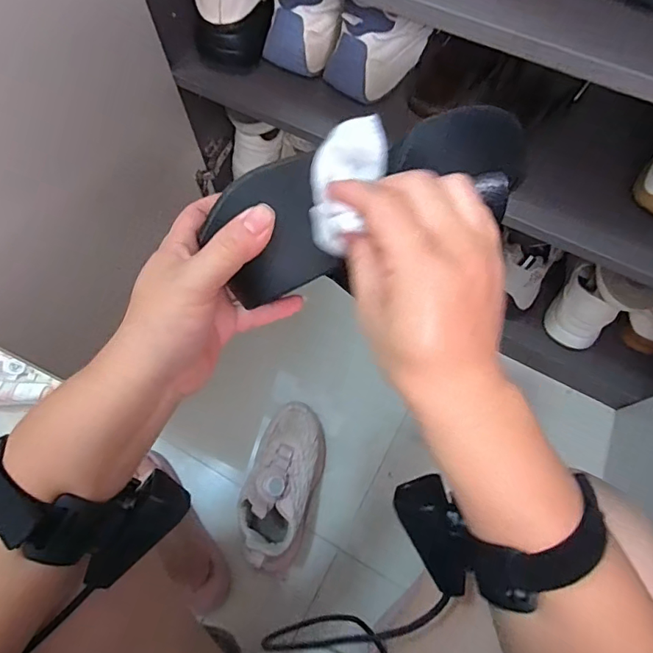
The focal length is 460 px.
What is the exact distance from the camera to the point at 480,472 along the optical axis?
23.4 centimetres

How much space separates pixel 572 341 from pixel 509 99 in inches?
14.95

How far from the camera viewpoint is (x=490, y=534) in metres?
0.238

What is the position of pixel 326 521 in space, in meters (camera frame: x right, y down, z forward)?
(-0.001, 0.309, 0.733)

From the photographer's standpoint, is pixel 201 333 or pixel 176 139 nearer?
pixel 201 333

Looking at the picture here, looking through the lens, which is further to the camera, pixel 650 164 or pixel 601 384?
pixel 601 384

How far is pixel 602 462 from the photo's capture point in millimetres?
757

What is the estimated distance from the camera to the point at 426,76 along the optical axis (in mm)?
639

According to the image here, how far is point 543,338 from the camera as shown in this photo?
80.9 centimetres

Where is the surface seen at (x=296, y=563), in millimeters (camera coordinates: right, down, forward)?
(-46, 363, 708)

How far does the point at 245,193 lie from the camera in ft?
0.823

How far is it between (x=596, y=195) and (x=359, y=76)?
0.369 metres

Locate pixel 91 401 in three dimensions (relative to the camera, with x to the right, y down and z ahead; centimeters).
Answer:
(-12.0, 3.8, 23.7)

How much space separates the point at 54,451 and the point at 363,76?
55.0 centimetres

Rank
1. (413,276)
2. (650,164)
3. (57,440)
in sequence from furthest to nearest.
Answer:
(650,164) → (57,440) → (413,276)

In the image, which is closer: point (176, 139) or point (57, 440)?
point (57, 440)

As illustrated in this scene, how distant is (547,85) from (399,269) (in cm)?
51.9

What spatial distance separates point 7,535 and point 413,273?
231mm

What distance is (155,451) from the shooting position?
0.776 m

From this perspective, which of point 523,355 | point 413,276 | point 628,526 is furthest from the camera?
point 523,355

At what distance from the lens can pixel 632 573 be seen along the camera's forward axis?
240 mm

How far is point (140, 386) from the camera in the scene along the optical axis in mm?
245
